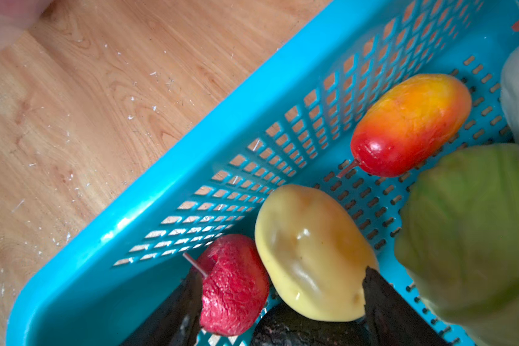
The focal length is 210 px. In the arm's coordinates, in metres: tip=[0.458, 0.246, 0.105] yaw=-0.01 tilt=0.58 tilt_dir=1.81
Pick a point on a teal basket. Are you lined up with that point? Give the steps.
Teal basket: at (392, 31)
Going straight down, the gripper lands at: (288, 257)
Offset right in the image ≈ 0.051 m
Offset up in the image ≈ 0.105 m
Image right, in the arm's axes = (cos(yaw), sin(yaw)) = (cos(-0.01), sin(-0.01)) = (1.000, -0.010)
Image up, in the arm's axes = (-sin(yaw), cos(yaw)) = (0.010, 1.000)
Move = offset right × image right + offset up × image up = 0.051 × (1.000, -0.010) + 0.105 × (0.010, 1.000) = (0.052, 0.104) m
Target = tip + move = (0.458, 0.246) + (0.052, 0.104) = (0.510, 0.350) m
Length of the move = √(0.052² + 0.104²) = 0.116 m
Lined up (within 0.02 m)? 0.116 ≥ 0.02, so no
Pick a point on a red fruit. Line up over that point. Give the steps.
Red fruit: at (235, 288)
Going straight down, the gripper lands at: (288, 257)
Offset right in the image ≈ -0.033 m
Offset up in the image ≈ -0.018 m
Image right, in the arm's axes = (cos(yaw), sin(yaw)) = (cos(-0.01), sin(-0.01)) = (1.000, -0.010)
Image up, in the arm's axes = (-sin(yaw), cos(yaw)) = (0.010, 1.000)
Move = offset right × image right + offset up × image up = -0.033 × (1.000, -0.010) + (-0.018) × (0.010, 1.000) = (-0.033, -0.018) m
Target = tip + move = (0.458, 0.246) + (-0.033, -0.018) = (0.425, 0.228) m
Length of the move = √((-0.033)² + (-0.018)²) = 0.038 m
Already lined up (within 0.02 m)? 0.038 ≥ 0.02, so no
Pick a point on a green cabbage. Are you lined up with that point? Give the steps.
Green cabbage: at (490, 242)
Going straight down, the gripper lands at: (288, 257)
Offset right in the image ≈ 0.088 m
Offset up in the image ≈ 0.018 m
Image right, in the arm's axes = (cos(yaw), sin(yaw)) = (cos(-0.01), sin(-0.01)) = (1.000, -0.010)
Image up, in the arm's axes = (-sin(yaw), cos(yaw)) = (0.010, 1.000)
Move = offset right × image right + offset up × image up = 0.088 × (1.000, -0.010) + 0.018 × (0.010, 1.000) = (0.088, 0.017) m
Target = tip + move = (0.458, 0.246) + (0.088, 0.017) = (0.546, 0.263) m
Length of the move = √(0.088² + 0.017²) = 0.090 m
Lined up (within 0.02 m)? 0.090 ≥ 0.02, so no
